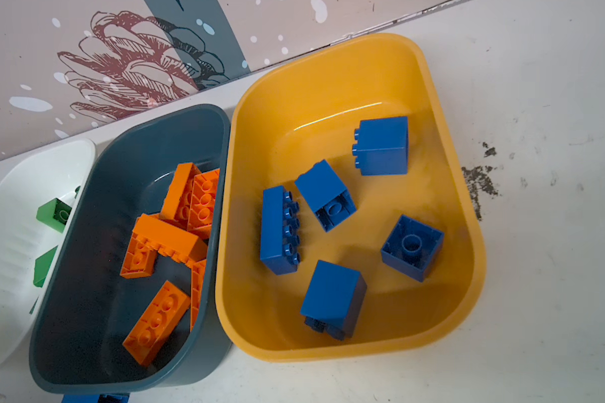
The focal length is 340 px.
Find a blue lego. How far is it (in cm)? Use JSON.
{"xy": [322, 189], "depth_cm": 27.0}
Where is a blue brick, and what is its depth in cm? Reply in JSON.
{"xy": [412, 245], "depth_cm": 24.3}
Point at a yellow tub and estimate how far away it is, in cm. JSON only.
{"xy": [299, 114], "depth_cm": 33.9}
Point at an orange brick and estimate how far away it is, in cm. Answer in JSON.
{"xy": [168, 306], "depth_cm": 30.7}
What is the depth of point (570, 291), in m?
0.210
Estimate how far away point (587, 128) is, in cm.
25.1
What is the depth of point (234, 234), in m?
0.255
